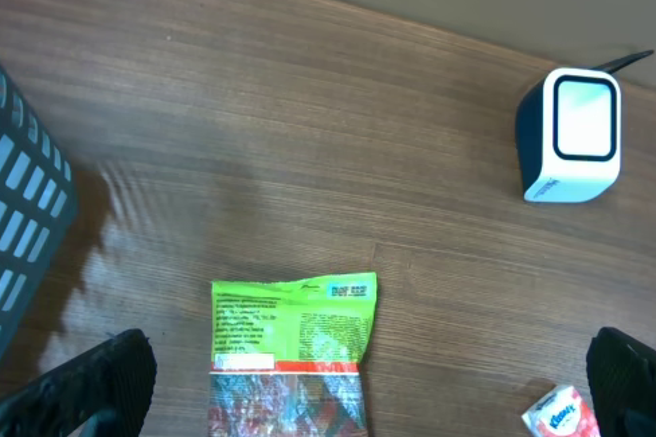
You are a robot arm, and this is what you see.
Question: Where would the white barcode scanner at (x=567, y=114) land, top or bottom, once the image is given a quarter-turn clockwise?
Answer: Bottom

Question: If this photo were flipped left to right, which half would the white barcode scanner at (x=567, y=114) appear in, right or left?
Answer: Left

